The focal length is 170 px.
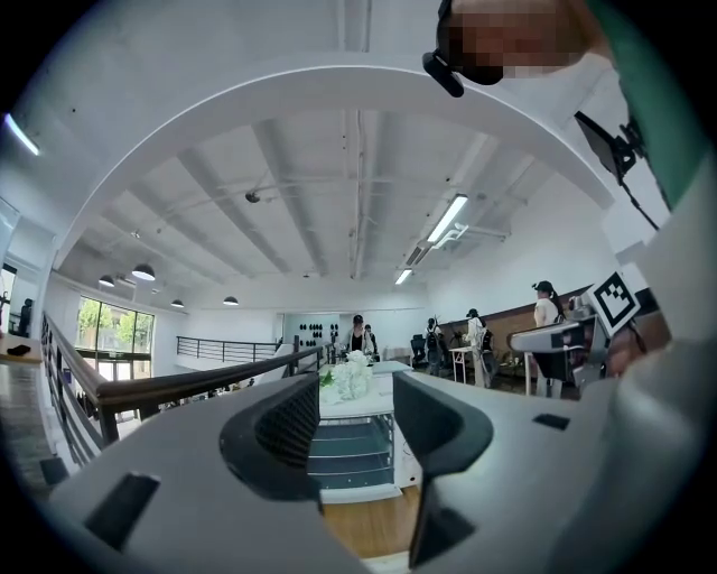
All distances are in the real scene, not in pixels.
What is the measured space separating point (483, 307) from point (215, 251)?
25.062 feet

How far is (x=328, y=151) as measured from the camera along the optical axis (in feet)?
6.707

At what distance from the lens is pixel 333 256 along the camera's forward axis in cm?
523.9

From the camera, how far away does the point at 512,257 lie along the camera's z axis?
261.0 cm

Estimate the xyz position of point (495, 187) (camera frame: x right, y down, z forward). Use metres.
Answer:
(2.307, -1.699, 2.069)

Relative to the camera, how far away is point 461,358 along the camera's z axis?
3223 millimetres

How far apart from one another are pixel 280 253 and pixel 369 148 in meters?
4.281

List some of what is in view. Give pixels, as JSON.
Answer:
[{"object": "oven", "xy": [350, 443]}]

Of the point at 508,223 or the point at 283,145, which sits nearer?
the point at 283,145

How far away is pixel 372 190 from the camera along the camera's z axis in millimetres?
2673

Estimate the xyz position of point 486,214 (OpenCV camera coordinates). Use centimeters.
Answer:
(257.0, -149.1, 268.2)

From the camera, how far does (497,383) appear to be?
2452 millimetres

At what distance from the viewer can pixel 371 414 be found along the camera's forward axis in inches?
12.45

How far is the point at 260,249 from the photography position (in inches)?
176.51

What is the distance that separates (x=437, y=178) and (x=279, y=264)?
5.289 meters

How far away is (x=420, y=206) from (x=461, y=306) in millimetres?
3024

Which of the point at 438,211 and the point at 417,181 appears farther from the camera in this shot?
the point at 438,211

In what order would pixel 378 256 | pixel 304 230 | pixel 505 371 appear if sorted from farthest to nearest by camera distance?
1. pixel 378 256
2. pixel 304 230
3. pixel 505 371
